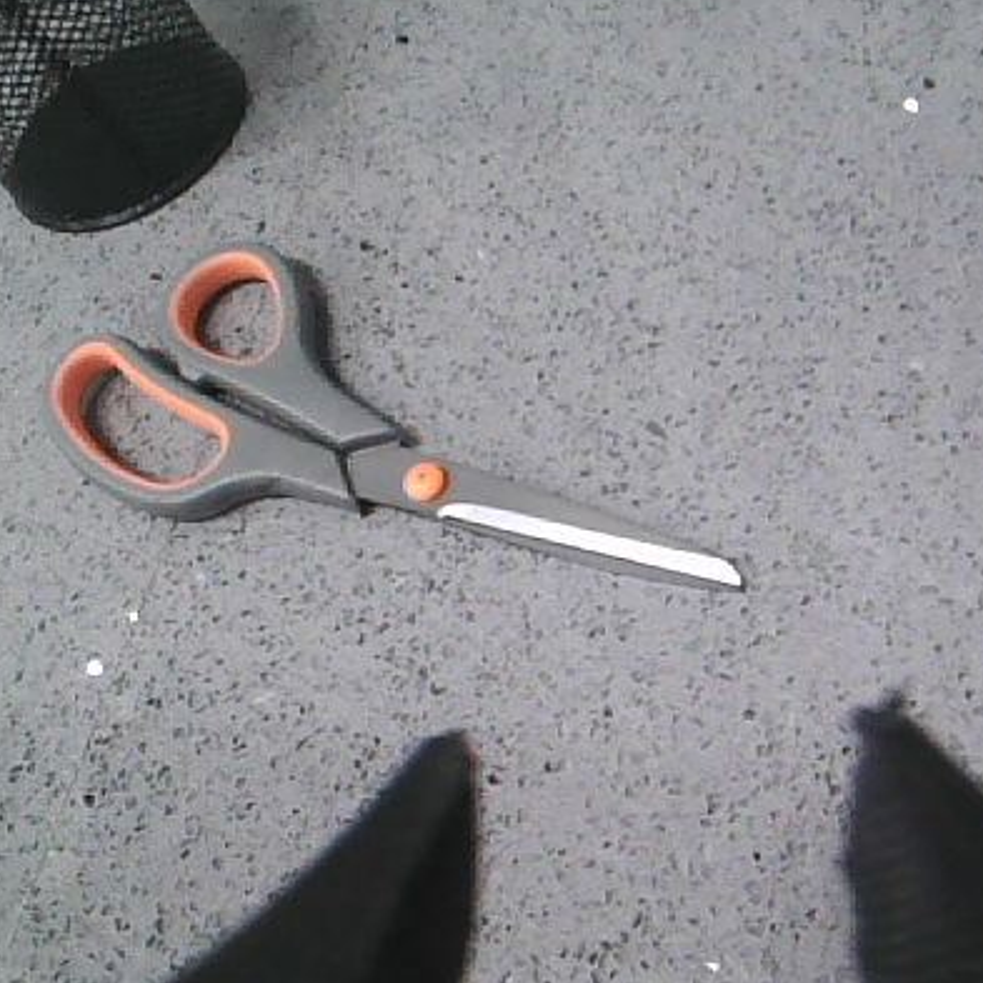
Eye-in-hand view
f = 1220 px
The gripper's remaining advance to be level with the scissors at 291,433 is 8 in.
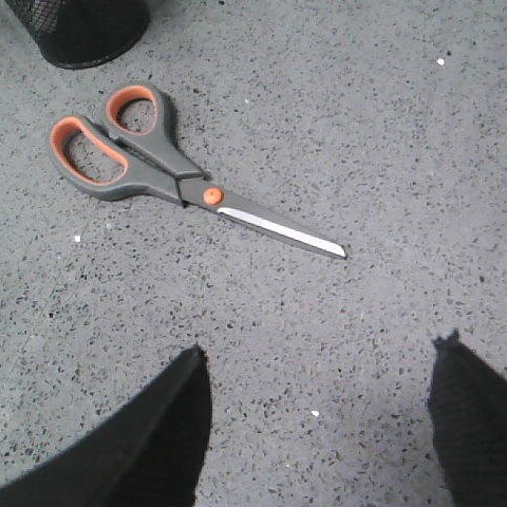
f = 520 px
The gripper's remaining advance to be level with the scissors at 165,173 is 8 in.
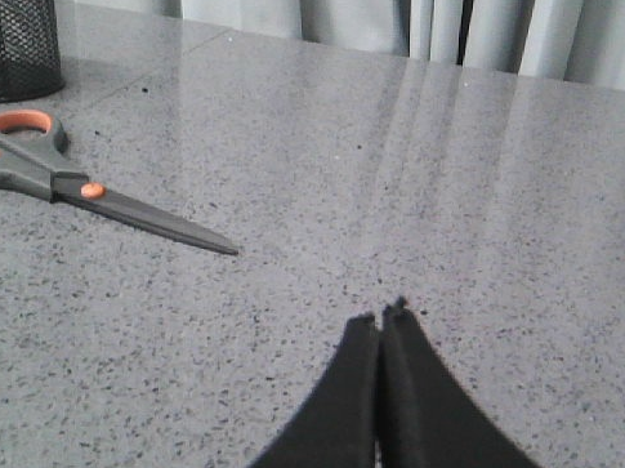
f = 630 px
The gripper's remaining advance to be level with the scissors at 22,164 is 8 in.
